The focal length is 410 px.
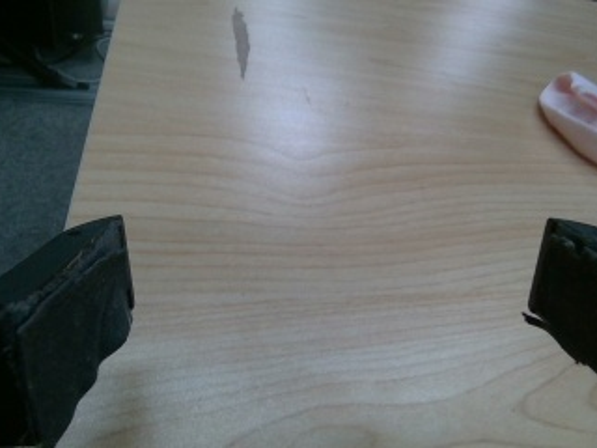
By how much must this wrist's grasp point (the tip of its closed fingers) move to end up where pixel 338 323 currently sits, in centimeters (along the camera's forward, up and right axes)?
(2.2, -2.6, 0.6)

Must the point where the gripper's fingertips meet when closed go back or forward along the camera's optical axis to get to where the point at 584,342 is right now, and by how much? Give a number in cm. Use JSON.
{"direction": "back", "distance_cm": 3.6}

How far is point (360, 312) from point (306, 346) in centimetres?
2.4

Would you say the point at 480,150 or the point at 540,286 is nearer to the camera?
the point at 540,286

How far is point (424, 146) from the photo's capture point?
21.8 centimetres

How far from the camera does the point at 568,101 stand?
0.266 meters

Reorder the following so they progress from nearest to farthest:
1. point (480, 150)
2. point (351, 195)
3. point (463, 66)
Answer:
point (351, 195), point (480, 150), point (463, 66)

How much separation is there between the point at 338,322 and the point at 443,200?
0.089m

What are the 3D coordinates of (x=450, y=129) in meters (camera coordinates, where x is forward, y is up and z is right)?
(0.236, 0.054, 0.088)

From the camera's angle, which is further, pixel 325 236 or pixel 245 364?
pixel 325 236

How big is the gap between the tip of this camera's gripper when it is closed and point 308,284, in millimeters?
33

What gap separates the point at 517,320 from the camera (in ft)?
0.508

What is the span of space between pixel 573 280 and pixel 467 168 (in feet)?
0.478

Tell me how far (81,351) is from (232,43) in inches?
8.62

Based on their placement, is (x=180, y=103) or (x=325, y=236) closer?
(x=325, y=236)

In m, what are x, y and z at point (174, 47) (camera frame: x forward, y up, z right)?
(0.227, 0.100, -0.070)

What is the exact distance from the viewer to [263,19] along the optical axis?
0.905 feet

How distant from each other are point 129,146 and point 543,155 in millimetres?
228

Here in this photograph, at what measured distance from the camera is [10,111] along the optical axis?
1084 millimetres

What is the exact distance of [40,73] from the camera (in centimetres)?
113.2

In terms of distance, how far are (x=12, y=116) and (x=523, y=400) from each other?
51.70 inches

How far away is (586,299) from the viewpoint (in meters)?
0.076

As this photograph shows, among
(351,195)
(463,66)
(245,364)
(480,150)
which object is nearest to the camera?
(245,364)

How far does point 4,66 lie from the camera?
3.931 ft

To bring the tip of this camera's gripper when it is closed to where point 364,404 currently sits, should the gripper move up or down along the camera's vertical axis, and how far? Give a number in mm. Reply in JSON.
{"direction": "down", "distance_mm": 46}

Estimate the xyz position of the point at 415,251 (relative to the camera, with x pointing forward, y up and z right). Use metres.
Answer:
(0.166, -0.011, 0.047)

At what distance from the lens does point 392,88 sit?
252 mm
